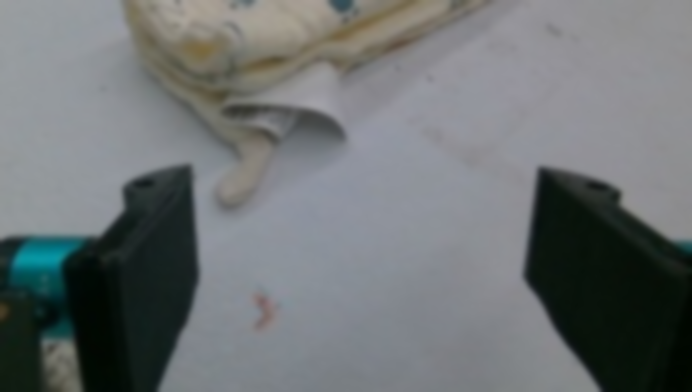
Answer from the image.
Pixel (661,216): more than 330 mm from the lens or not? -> no
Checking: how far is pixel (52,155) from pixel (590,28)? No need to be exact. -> 241 mm
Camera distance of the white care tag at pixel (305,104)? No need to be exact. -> 184 mm
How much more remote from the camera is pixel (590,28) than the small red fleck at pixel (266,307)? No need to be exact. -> 104 mm
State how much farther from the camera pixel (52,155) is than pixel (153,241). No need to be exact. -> 97 mm
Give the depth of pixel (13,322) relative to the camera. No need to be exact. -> 62 mm
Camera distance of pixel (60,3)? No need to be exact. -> 230 mm
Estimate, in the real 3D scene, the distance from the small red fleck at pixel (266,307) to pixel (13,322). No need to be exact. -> 93 mm
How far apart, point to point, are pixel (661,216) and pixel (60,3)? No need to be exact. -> 259 mm
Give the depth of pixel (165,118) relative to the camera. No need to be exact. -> 193 mm
